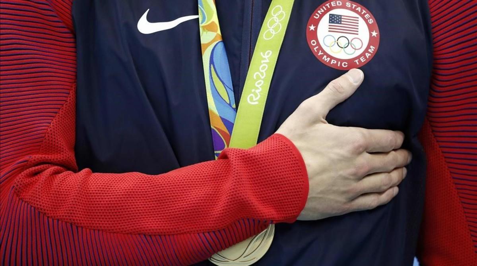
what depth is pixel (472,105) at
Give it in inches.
35.0 inches
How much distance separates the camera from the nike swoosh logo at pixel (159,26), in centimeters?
90.1 centimeters
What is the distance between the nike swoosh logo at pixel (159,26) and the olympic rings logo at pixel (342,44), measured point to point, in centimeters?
22.8 centimeters
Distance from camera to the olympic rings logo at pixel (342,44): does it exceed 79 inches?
no
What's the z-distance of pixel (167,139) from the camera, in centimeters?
89.2 centimeters
